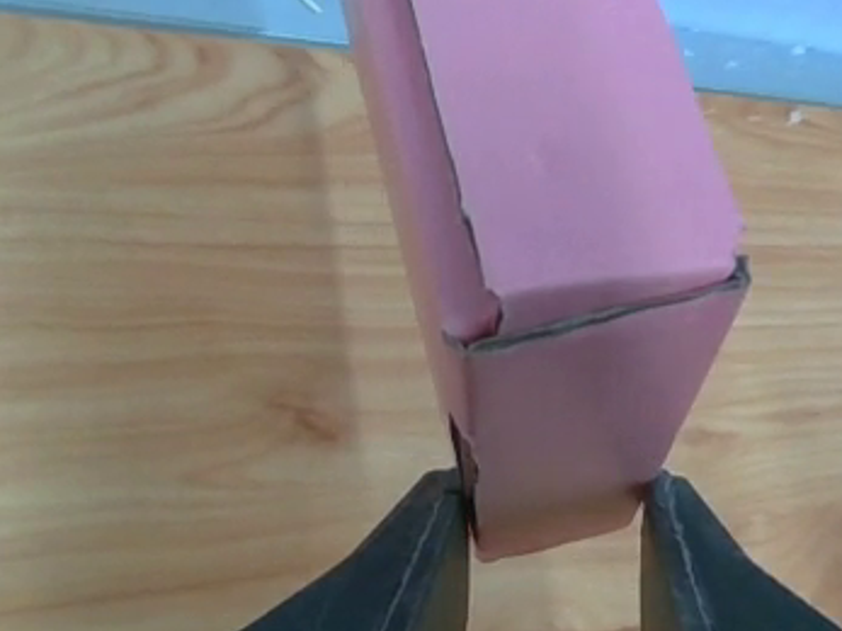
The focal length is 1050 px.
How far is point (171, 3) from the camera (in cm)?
22.7
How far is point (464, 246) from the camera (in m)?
0.077
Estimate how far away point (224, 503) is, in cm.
19.9
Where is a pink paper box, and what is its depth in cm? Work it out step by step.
Pixel: (569, 224)
Edge pixels: (392, 181), (697, 107)
Span in the image = √((697 − 392)² + (181 − 107)²) = 314 px
Physical span ≈ 2.6 cm
Distance from the camera = focal length × physical span ÷ span in the image = 1050 × 2.6 ÷ 314 = 8.7 cm
